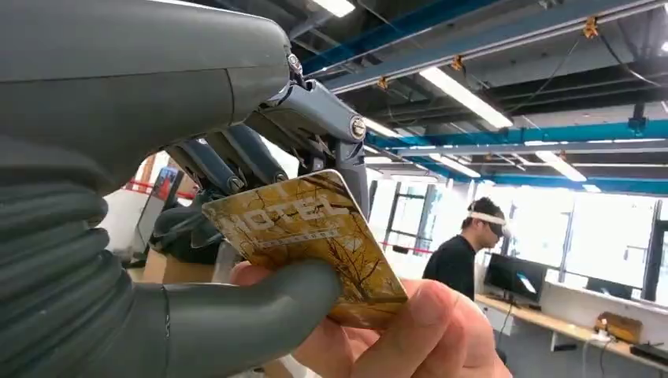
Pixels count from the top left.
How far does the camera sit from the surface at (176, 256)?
About 92.4 cm

